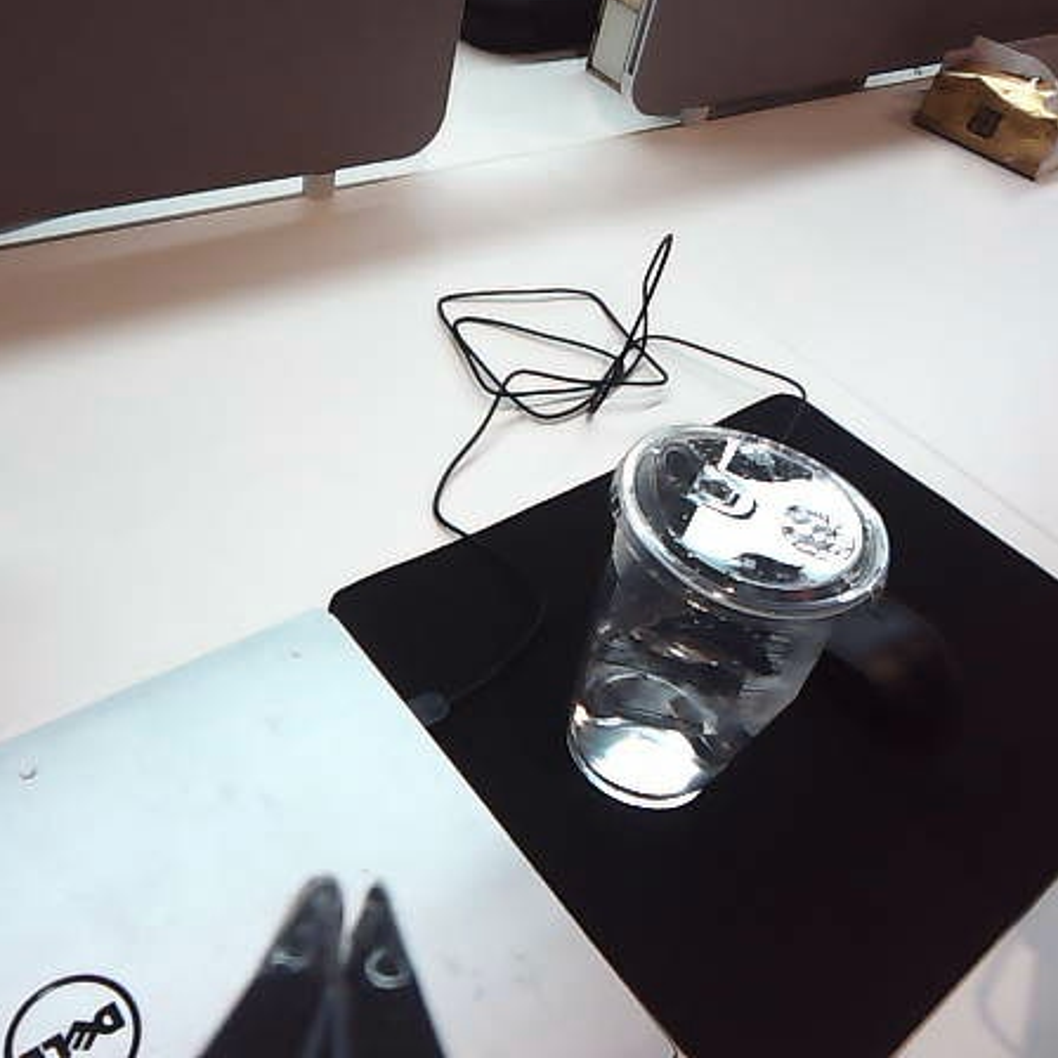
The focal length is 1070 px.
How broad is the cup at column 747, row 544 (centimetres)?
Roughly 7.9 centimetres.

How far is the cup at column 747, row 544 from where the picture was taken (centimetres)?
Roughly 35.6 centimetres.

